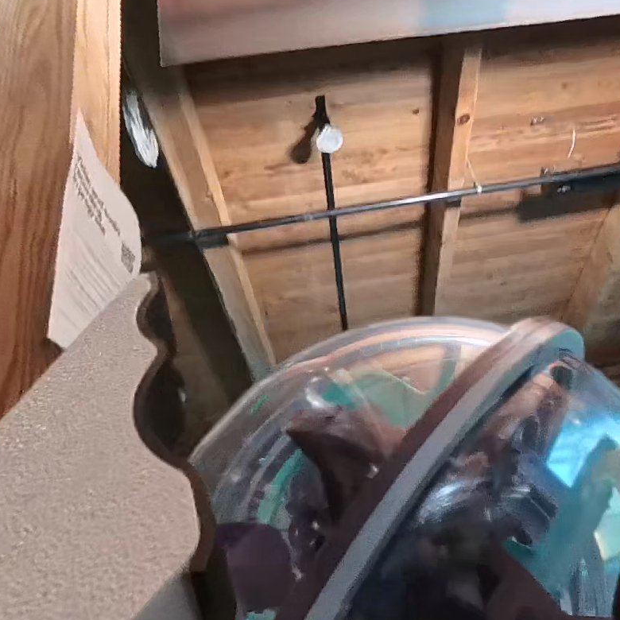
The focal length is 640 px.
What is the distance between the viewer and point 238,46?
1.541 meters

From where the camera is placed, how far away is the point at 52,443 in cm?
9.1

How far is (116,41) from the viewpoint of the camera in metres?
1.504

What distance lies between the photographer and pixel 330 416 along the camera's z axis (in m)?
0.171

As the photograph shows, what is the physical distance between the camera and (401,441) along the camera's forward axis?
14.5 cm

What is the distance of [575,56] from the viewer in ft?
9.687

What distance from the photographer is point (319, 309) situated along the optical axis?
4512 mm

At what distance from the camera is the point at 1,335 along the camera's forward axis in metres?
0.932
